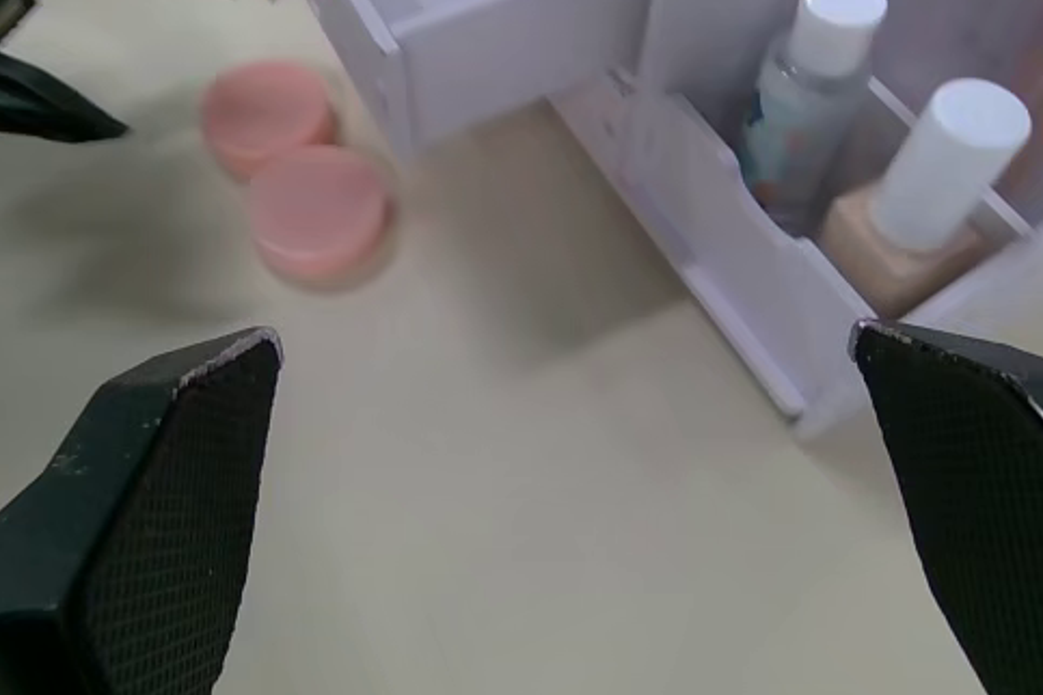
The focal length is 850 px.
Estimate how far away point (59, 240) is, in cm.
33.1
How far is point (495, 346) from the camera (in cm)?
30.7
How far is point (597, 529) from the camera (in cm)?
27.3
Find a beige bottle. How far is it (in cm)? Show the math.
Pixel: (897, 238)
Edge pixels: (855, 287), (1022, 106)
Apparent size = √((1022 - 855)² + (287 - 106)²) = 246 px
True size ≈ 6.9 cm
Depth = focal length × true size / apparent size = 850 × 6.9 / 246 = 23.8 cm
